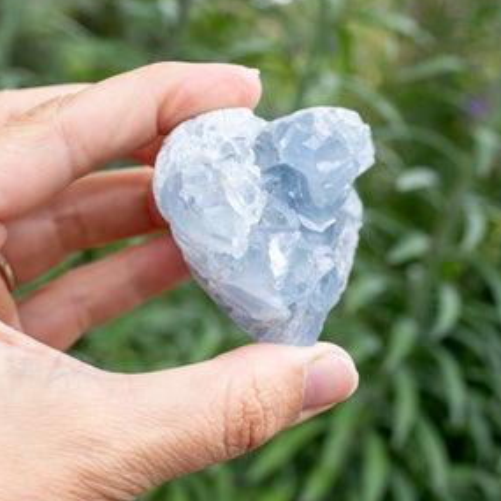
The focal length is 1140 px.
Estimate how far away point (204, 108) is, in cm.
26.4
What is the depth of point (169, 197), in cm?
24.9
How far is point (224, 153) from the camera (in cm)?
24.8
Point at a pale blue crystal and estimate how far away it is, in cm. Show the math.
Position in the image: (268, 213)
Edge pixels: (246, 108), (290, 343)
Size in pixels = √((290 - 246)² + (343 - 108)²) = 239 px
True size ≈ 5.3 cm
Depth = focal length × true size / size in pixels = 1140 × 5.3 / 239 = 25.3 cm
